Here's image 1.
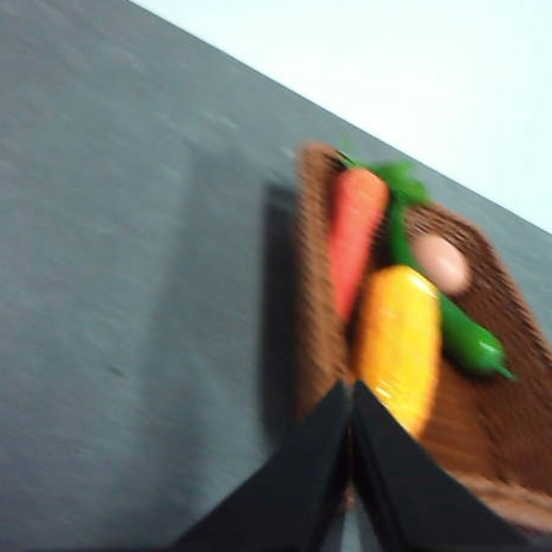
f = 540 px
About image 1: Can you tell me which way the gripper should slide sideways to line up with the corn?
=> Right
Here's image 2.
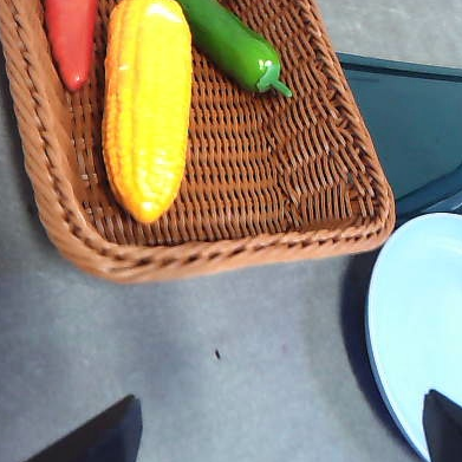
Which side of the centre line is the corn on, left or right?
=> Left
